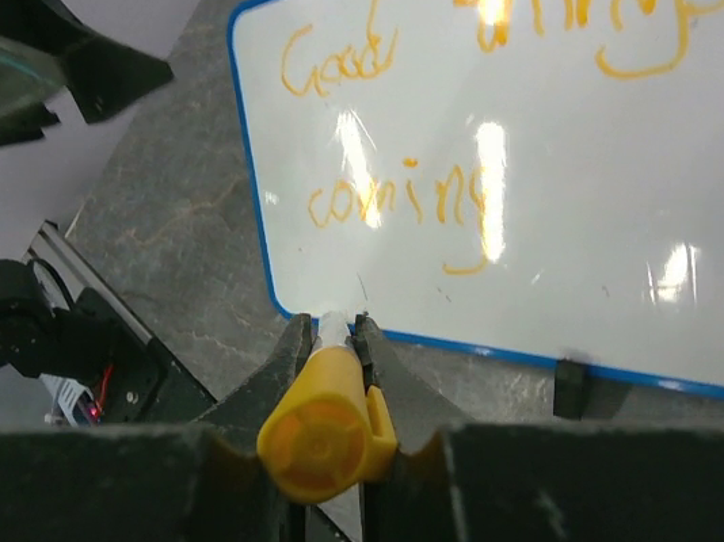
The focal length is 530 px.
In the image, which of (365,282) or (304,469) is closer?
(304,469)

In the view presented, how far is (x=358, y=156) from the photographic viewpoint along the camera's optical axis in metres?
0.304

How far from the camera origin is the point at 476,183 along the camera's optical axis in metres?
0.265

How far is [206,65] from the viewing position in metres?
0.619

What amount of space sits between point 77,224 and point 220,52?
0.289 meters

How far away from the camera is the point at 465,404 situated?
12.34 inches

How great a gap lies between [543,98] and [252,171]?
7.85 inches

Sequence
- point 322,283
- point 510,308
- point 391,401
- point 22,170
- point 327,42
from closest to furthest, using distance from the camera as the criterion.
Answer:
point 391,401, point 510,308, point 327,42, point 322,283, point 22,170

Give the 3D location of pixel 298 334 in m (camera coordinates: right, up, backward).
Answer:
(-0.015, -0.015, -0.129)

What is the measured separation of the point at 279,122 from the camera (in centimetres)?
33.3

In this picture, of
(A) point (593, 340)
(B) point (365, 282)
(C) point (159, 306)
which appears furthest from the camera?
(C) point (159, 306)

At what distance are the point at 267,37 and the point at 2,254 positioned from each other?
598mm

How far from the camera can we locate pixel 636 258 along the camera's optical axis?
231mm

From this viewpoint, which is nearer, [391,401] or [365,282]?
[391,401]

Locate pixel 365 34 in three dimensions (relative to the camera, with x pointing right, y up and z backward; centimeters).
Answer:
(0.2, 12.5, -27.8)

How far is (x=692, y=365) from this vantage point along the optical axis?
0.230 m

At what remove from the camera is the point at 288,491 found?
65 mm

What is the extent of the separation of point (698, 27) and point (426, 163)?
12.7cm

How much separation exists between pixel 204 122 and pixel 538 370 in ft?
1.472

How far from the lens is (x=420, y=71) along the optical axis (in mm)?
265

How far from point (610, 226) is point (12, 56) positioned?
11.23 inches

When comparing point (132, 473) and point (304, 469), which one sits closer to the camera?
point (132, 473)

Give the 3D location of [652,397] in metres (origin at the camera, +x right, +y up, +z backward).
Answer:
(0.142, -0.062, -0.263)
